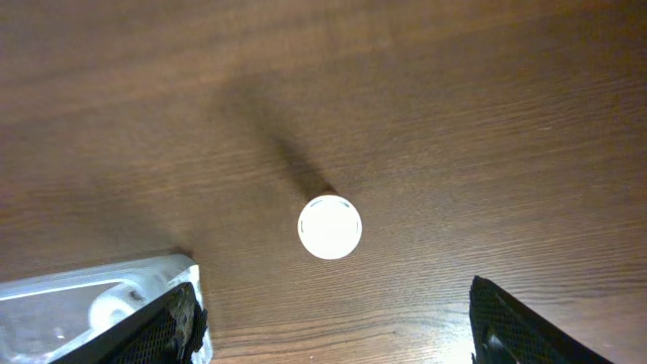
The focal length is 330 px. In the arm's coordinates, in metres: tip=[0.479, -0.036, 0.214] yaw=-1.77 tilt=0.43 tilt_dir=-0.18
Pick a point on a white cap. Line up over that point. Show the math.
White cap: at (329, 226)
Where the gripper would land: (322, 245)
Gap right in the picture ≈ 0.004 m
Gap up in the picture ≈ 0.010 m
Picture right, in the arm's axes = (cos(yaw), sin(yaw)) = (cos(-1.77), sin(-1.77)) = (-0.198, -0.980)
Picture up, in the arm's axes = (-sin(yaw), cos(yaw)) = (0.980, -0.198)
Move = gap right × picture right + gap up × picture up = 0.004 × (-0.198, -0.980) + 0.010 × (0.980, -0.198) = (0.009, -0.006) m
New position = tip + move = (0.479, -0.036) + (0.009, -0.006) = (0.488, -0.042) m
Distance to move = √(0.009² + (-0.006)²) = 0.011 m
Lined up before the move (within 0.02 m)? 0.011 < 0.02, so yes
